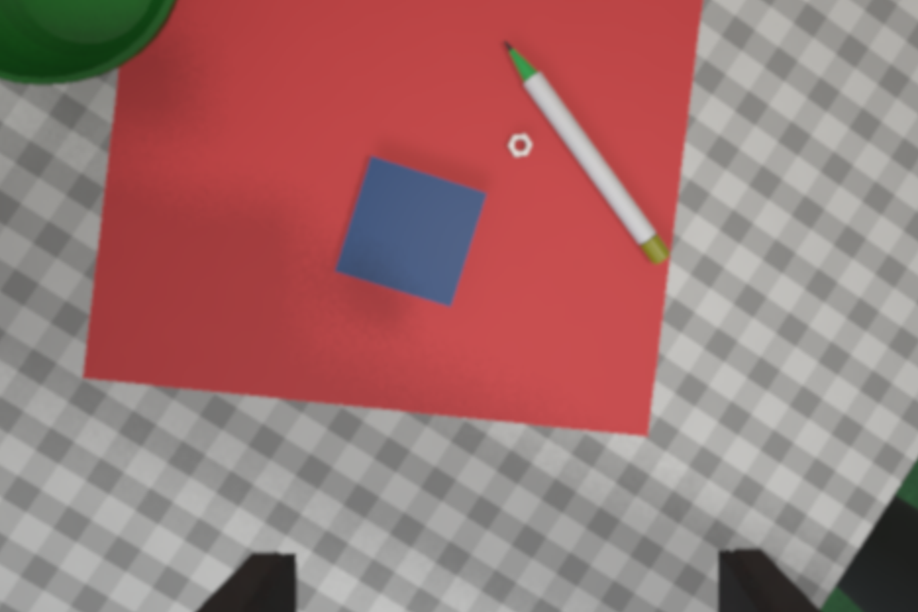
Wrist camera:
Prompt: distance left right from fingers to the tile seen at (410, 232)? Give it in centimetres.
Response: Best guess: 5 centimetres to the left.

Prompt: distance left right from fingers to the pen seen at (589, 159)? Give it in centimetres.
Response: Best guess: 4 centimetres to the right.

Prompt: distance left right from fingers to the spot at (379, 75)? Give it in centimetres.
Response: Best guess: 6 centimetres to the left.

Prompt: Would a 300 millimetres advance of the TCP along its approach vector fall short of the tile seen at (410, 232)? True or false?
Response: False

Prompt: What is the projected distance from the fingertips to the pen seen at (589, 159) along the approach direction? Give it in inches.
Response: 8 inches ahead.

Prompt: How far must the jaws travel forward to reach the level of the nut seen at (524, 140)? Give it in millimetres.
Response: 207 millimetres in the pointing direction.

